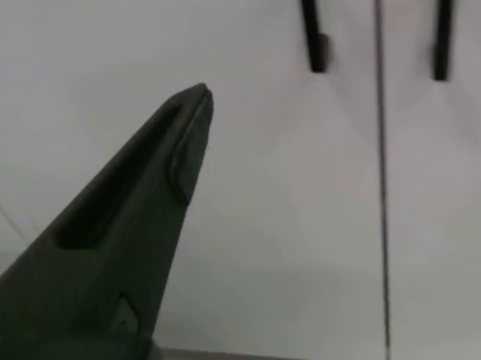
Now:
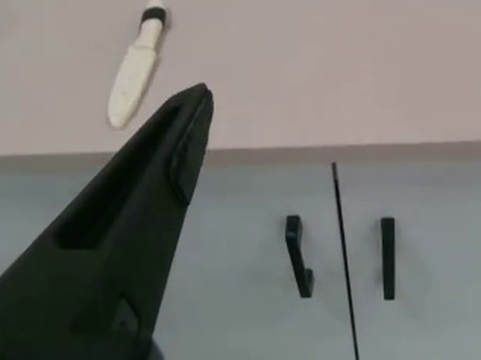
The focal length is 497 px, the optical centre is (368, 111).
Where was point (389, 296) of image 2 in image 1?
[439, 76]
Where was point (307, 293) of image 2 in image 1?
[320, 68]
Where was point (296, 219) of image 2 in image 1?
out of view
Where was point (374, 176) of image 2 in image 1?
out of view
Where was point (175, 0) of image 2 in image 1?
out of view
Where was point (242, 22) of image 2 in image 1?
out of view
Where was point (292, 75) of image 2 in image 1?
out of view
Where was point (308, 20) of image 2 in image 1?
out of view
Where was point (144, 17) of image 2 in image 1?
out of view
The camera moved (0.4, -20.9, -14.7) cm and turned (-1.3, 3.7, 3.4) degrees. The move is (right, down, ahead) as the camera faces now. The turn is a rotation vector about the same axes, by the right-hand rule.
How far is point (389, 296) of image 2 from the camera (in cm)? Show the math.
Same point in image 1: (439, 76)
Lens distortion: small
Corrected for the turn = (439, 76) rotated by (1.3, -3.7, -3.4) degrees = (404, 62)
Disparity in y = 62 - 296 = -234 px
Pixels from centre = 62 - 111 = -49 px
Depth = (focal length * move down - pixels from centre * move ahead) / disparity = (497 * (-20.9) - (-49) * (-14.7)) / (-234) = (-10387.3 - 720.3) / (-234) = -11107.6 / (-234) = 47.5 cm
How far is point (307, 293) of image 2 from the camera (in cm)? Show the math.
Same point in image 1: (320, 68)
Lens distortion: small
Corrected for the turn = (320, 68) rotated by (1.3, -3.7, -3.4) degrees = (284, 60)
Disparity in y = 60 - 293 = -233 px
Pixels from centre = 60 - 111 = -51 px
Depth = (focal length * move down - pixels from centre * move ahead) / disparity = (497 * (-20.9) - (-51) * (-14.7)) / (-233) = (-10387.3 - 749.7) / (-233) = -11137 / (-233) = 47.8 cm
